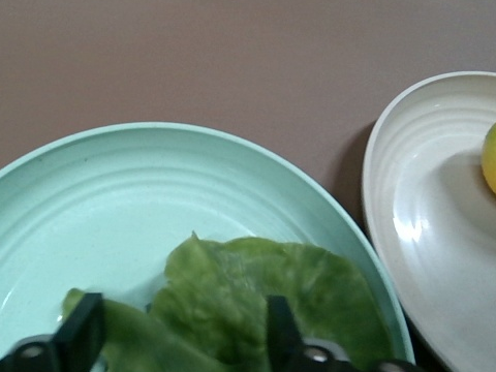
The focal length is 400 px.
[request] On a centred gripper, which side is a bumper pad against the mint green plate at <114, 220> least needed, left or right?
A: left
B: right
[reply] B
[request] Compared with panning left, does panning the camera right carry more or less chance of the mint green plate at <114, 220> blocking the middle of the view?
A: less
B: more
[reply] A
